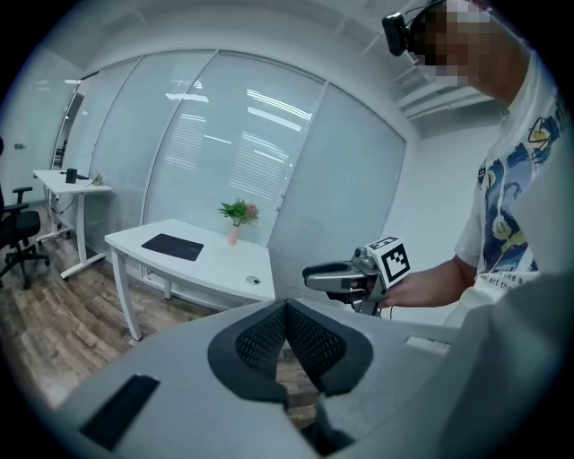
> Which lies at a shorter distance from the camera: the point at (411, 211) or the point at (298, 191)?
The point at (298, 191)
> Next, the distance between the point at (370, 155) and the point at (298, 191).
88.7 cm
> Do you think the point at (397, 159) or the point at (259, 175) is closer to the camera?
The point at (259, 175)
> In this picture, how far from the camera is the point at (340, 123)?
104.3 cm
> Estimate depth: the point at (370, 155).
116.3 cm
